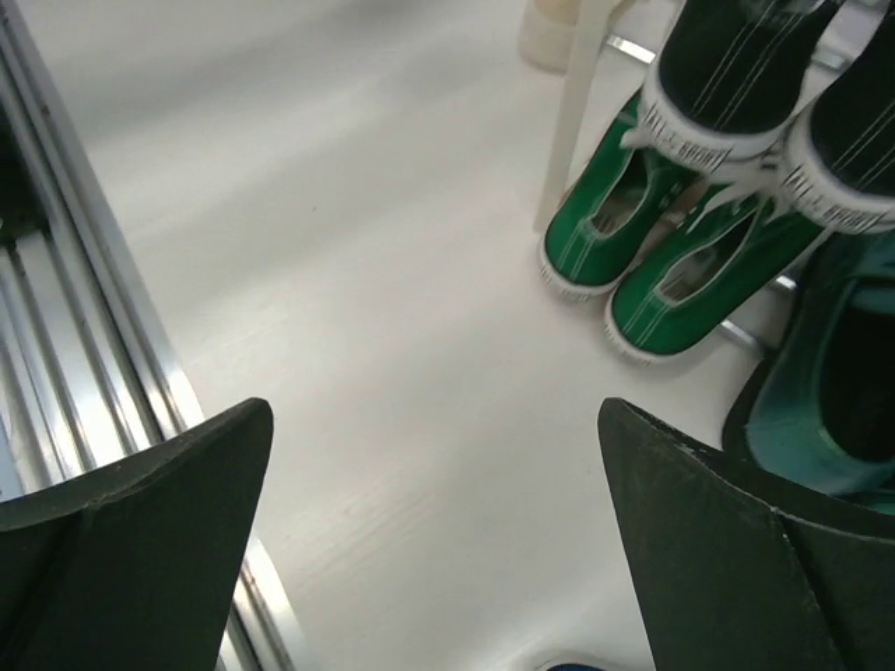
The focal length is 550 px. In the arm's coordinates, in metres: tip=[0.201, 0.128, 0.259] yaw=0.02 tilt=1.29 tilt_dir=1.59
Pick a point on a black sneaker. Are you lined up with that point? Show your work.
Black sneaker: pixel (841, 143)
Spot straight below the gripper: (433, 517)
Error right in the picture ≈ 0.163 m
Error up in the picture ≈ 0.121 m
Picture right, in the arm's axes = (cos(yaw), sin(yaw)) = (cos(0.02), sin(0.02)) = (1.000, 0.020)
Picture up, in the arm's axes = (-sin(yaw), cos(yaw)) = (-0.020, 1.000)
Move = error right × picture right + error up × picture up = 0.163 × (1.000, 0.020) + 0.121 × (-0.020, 1.000) = (0.161, 0.124) m
New position = tip + move = (0.201, 0.128) + (0.161, 0.124) = (0.362, 0.252) m
Length of the move = √(0.161² + 0.124²) = 0.203 m
Lined up (within 0.02 m)? 0.203 ≥ 0.02, so no
